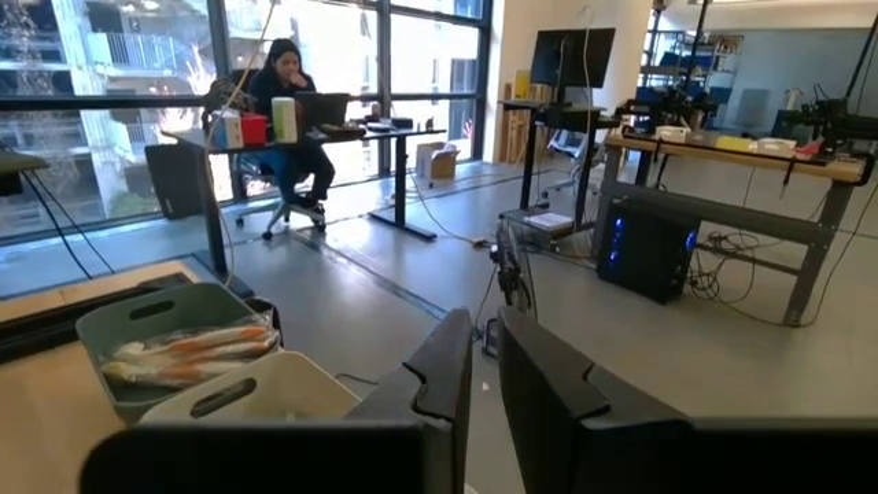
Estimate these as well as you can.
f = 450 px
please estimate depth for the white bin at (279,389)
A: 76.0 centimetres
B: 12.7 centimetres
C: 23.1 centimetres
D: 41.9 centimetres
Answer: D
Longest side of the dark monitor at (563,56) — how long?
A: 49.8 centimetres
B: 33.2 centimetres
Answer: A
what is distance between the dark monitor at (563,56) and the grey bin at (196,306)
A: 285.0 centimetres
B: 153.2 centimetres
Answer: A
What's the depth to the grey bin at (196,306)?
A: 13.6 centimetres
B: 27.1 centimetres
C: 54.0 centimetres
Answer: C
